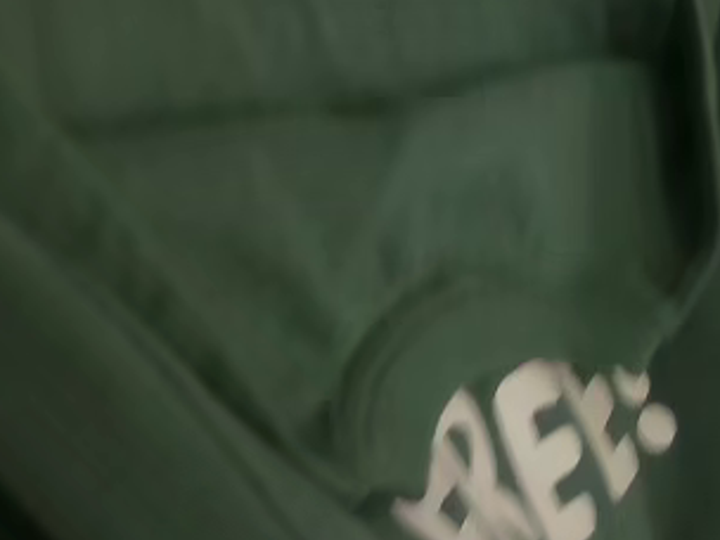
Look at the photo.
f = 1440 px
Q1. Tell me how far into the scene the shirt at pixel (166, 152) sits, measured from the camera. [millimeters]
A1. 316

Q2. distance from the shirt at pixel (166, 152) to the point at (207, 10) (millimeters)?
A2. 48

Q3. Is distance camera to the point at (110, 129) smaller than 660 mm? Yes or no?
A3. Yes.

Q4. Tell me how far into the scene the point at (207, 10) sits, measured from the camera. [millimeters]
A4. 348

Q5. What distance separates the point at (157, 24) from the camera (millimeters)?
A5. 331

